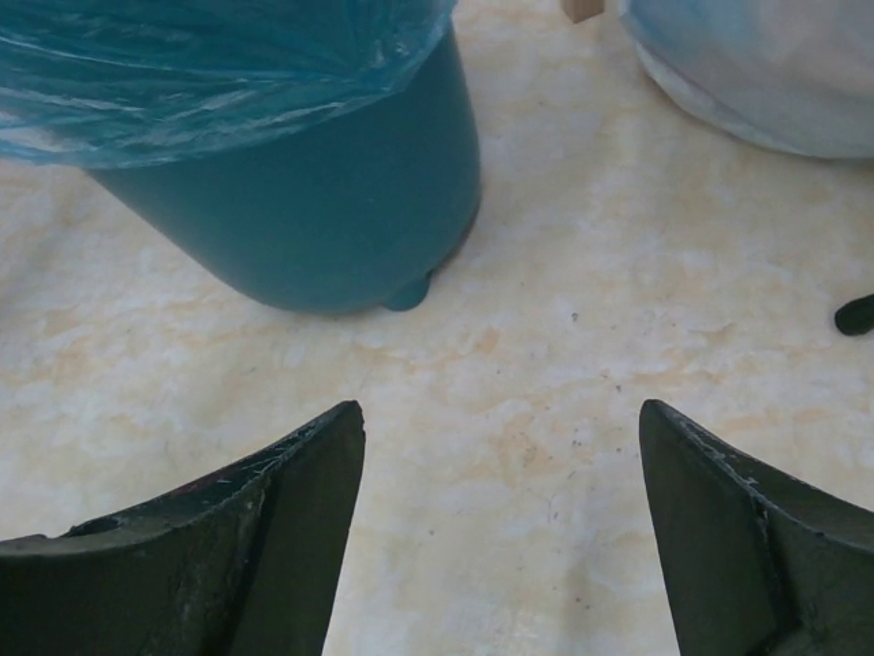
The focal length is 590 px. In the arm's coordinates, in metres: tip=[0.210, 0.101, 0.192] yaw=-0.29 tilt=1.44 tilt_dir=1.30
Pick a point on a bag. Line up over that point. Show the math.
Bag: at (88, 82)
Spot straight below the gripper: (577, 564)
Error right in the picture ≈ -0.149 m
Error up in the picture ≈ 0.129 m
Picture right, in the arm's axes = (cos(yaw), sin(yaw)) = (cos(-0.29), sin(-0.29)) = (0.958, -0.286)
Picture up, in the arm's axes = (-sin(yaw), cos(yaw)) = (0.286, 0.958)
Move = error right · picture right + error up · picture up = -0.149 · (0.958, -0.286) + 0.129 · (0.286, 0.958) = (-0.106, 0.166) m
New position = tip + move = (0.210, 0.101) + (-0.106, 0.166) = (0.104, 0.267) m
Distance to move = √((-0.106)² + 0.166²) = 0.197 m
Already lined up (within 0.02 m)? 0.197 ≥ 0.02, so no
